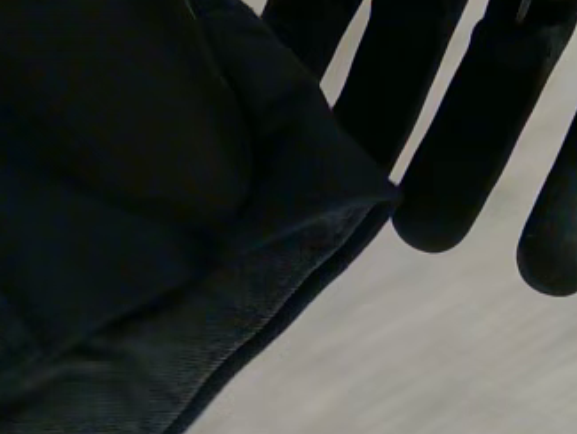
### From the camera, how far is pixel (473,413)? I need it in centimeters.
It's about 53.1 cm away.

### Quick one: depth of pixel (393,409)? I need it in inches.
Close to 21.3 in.

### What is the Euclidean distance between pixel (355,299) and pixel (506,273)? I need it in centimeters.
Estimated: 12.1 cm.

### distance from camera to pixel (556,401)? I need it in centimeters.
Maybe 52.2 cm.

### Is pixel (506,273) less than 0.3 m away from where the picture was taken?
no

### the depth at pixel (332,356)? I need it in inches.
About 21.6 in.

